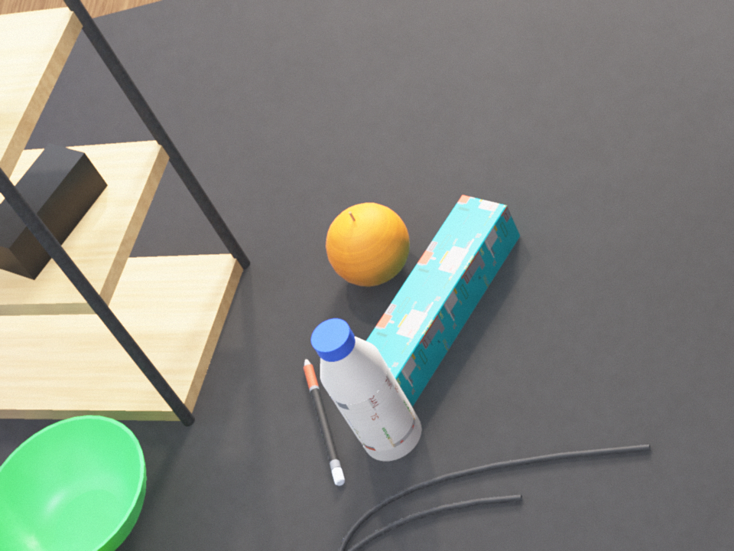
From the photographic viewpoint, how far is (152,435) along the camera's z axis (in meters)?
1.37

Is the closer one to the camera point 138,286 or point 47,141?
point 138,286

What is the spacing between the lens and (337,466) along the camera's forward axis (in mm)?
1266

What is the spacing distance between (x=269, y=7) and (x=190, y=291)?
0.39 metres

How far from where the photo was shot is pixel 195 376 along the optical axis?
1.37m

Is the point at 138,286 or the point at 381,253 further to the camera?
the point at 138,286

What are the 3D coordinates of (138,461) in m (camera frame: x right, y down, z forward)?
(-0.186, 0.151, 1.308)

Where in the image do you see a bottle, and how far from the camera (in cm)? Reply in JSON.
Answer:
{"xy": [365, 392], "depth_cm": 119.5}

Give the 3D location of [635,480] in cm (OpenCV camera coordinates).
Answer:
(19.6, 14.9, 116.9)

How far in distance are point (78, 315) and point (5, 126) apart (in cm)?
33.9

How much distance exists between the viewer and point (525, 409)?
4.082 feet

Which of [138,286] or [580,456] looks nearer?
[580,456]

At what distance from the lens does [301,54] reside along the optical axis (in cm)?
161.6

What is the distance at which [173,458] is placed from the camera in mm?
1342

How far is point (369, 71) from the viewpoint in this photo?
61.51 inches

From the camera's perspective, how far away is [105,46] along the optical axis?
49.35 inches

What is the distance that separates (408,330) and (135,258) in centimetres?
33.1

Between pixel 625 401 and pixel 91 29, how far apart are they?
0.50 metres

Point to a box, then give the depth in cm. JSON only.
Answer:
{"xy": [443, 291], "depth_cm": 129.4}
